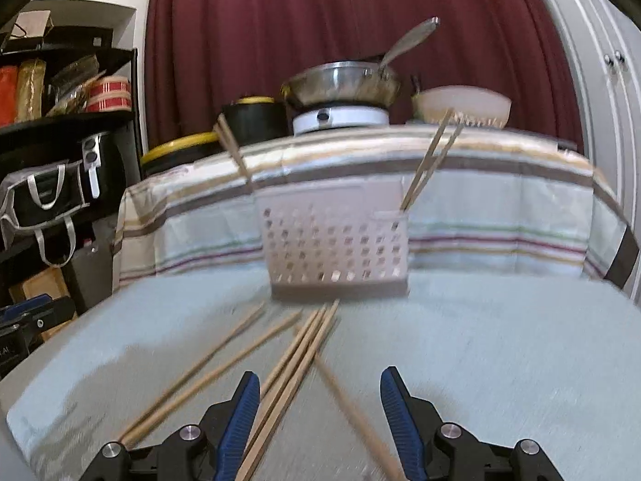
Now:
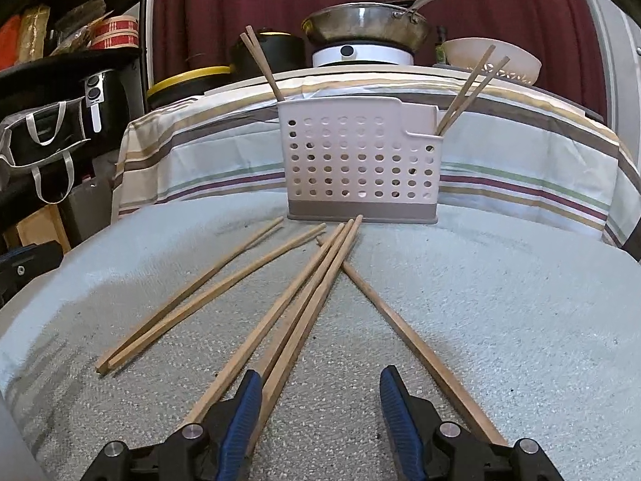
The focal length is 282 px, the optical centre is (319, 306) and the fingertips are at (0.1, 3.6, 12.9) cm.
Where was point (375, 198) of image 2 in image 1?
[348, 279]
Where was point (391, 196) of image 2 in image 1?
[363, 276]
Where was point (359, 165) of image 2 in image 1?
[330, 249]
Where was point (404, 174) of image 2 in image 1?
[373, 254]
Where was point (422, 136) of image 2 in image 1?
[388, 214]
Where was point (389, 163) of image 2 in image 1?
[358, 245]
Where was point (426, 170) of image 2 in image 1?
[393, 248]
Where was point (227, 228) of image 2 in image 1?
[217, 312]
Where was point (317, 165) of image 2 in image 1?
[293, 252]
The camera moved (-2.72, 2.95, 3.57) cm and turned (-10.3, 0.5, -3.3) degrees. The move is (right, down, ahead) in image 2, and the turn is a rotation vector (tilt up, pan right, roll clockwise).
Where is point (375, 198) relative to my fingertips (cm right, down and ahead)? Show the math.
Match in image 1: (348, 279)
Lens distortion: too large to triangulate
Depth by eye ≈ 29.9 cm
Right of the camera ≈ 6.4 cm
Down from the camera ≈ -12.4 cm
From the fingertips = (right, down, depth) − fingertips = (6.4, -12.4, 29.9) − (0.1, 3.6, 12.9) = (6.3, -16.0, 17.0) cm
Would the fingertips close on that exact spot? no
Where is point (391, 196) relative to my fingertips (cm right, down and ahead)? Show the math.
Match in image 1: (363, 276)
Lens distortion: too large to triangulate
Depth by eye ≈ 29.6 cm
Right of the camera ≈ 8.2 cm
Down from the camera ≈ -12.5 cm
From the fingertips = (right, down, depth) − fingertips = (8.2, -12.5, 29.6) − (0.1, 3.6, 12.9) = (8.1, -16.1, 16.7) cm
Would the fingertips close on that exact spot? no
